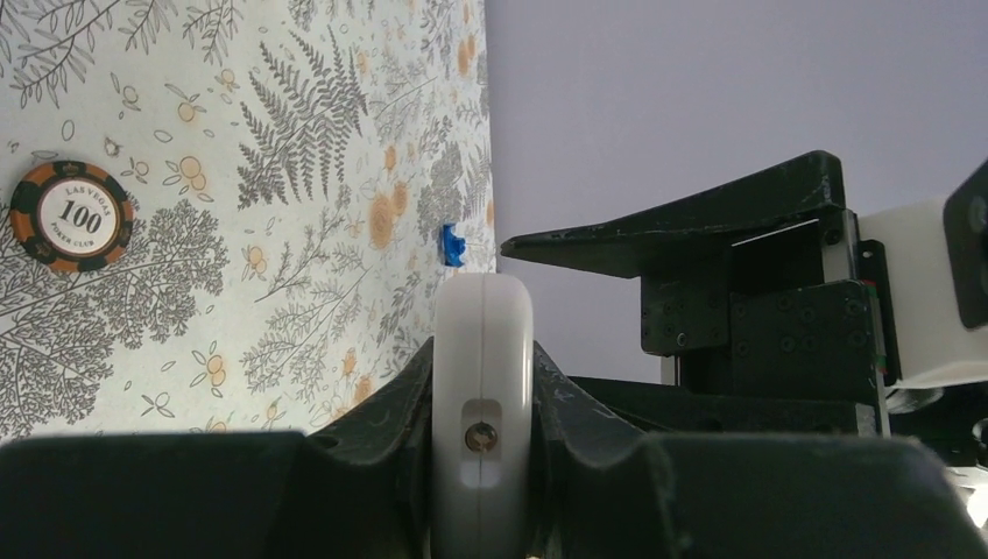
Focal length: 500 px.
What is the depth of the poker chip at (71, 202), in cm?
17.7
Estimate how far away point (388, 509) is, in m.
0.061
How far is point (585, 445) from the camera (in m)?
0.077
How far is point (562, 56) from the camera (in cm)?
69.0
